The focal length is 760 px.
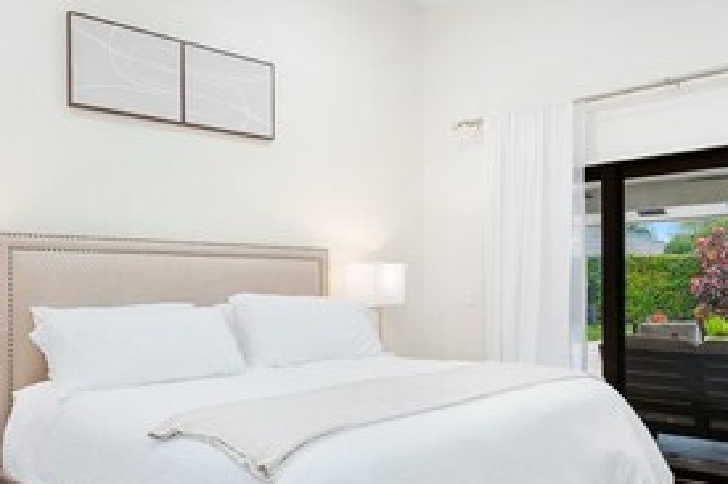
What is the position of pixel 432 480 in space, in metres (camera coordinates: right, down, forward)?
(0.20, 0.69, 2.12)

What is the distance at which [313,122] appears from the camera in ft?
16.0

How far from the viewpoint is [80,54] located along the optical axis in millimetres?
3887

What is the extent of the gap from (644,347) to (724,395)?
527mm

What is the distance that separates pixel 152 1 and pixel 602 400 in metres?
3.05

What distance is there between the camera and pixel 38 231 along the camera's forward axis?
12.2ft

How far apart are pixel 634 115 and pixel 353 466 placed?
3298 millimetres

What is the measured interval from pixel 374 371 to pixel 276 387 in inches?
23.4

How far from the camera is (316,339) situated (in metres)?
3.90

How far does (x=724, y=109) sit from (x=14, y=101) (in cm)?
360

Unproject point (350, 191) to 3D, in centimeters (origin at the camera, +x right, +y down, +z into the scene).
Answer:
(-6, -31, 505)

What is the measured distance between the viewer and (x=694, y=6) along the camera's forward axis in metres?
4.21

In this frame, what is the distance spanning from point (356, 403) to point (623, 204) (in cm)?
272

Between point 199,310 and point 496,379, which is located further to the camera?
point 199,310

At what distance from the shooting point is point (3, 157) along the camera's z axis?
12.0 ft

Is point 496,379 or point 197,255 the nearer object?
point 496,379

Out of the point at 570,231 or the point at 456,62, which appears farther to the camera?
the point at 456,62

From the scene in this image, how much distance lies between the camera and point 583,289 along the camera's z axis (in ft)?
14.8

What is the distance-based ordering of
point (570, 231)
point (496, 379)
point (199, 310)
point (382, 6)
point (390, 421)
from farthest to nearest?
point (382, 6) > point (570, 231) > point (199, 310) > point (496, 379) > point (390, 421)

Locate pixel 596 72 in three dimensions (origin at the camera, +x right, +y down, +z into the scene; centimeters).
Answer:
(145, -102, 461)

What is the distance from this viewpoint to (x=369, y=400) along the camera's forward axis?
2.52 meters

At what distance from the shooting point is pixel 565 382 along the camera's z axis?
304cm

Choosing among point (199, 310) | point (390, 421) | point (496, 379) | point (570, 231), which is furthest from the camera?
point (570, 231)
